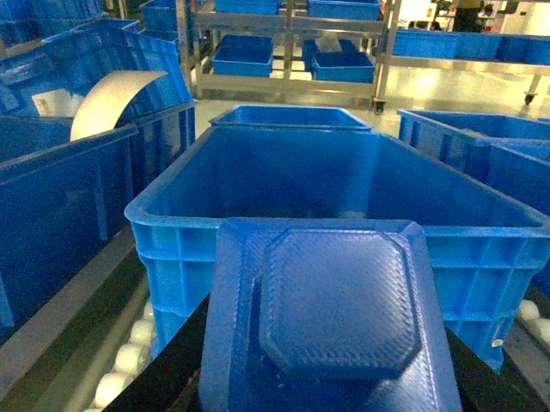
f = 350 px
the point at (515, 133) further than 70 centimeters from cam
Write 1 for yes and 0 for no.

1

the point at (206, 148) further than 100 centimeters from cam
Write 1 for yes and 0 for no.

0

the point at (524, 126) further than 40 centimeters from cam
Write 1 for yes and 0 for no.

1

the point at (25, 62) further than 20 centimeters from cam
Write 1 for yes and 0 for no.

1

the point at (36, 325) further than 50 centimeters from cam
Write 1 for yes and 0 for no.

0

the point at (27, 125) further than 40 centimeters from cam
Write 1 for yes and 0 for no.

1

